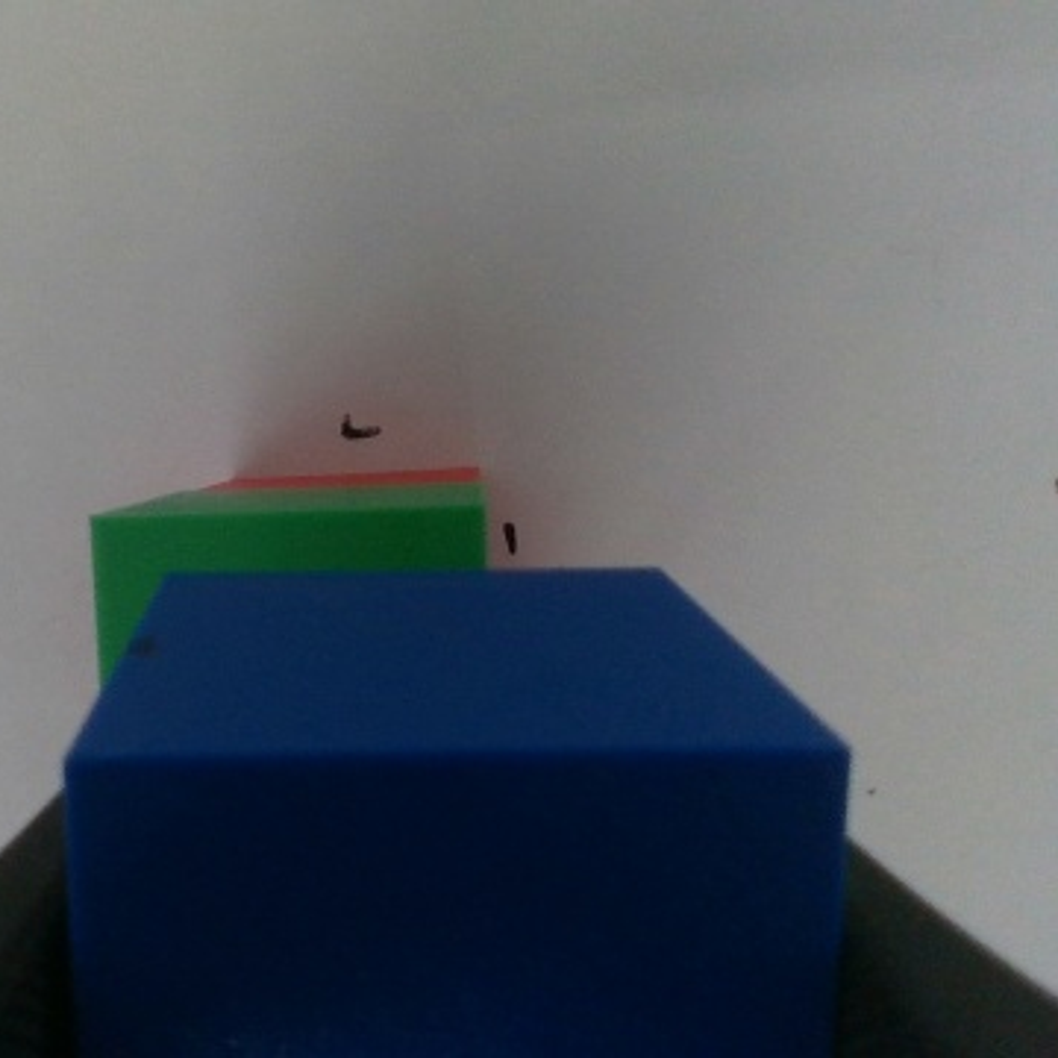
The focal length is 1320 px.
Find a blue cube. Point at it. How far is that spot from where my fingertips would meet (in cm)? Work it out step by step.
Where the fingertips would meet: pixel (417, 894), depth: about 11.9 cm
Blue cube: pixel (456, 792), depth: about 8.4 cm
Ahead = object depth - fingertip depth = 8.4 - 11.9 = -3.5 cm
Right of the fingertips: about 0.0 cm
Down from the fingertips: about -1.6 cm
Total distance = sqrt(ahead^2 + right^2 + down^2) = sqrt((-3.5)^2 + 0.0^2 + (-1.6)^2) = 3.8 cm
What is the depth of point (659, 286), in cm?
25.5
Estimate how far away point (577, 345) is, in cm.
25.7
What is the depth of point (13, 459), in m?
0.27
